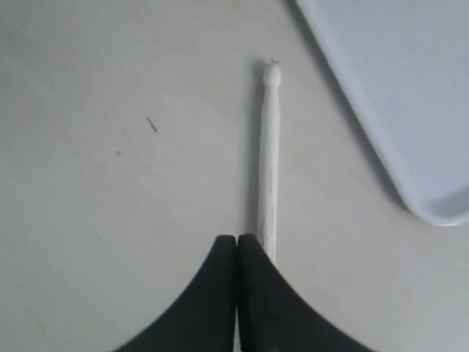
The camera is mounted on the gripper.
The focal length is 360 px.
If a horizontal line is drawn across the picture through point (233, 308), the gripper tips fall above it.
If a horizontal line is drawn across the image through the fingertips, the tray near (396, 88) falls above it.
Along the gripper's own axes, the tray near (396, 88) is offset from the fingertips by 13.2 centimeters to the right, 2.6 centimeters up and 19.4 centimeters forward.
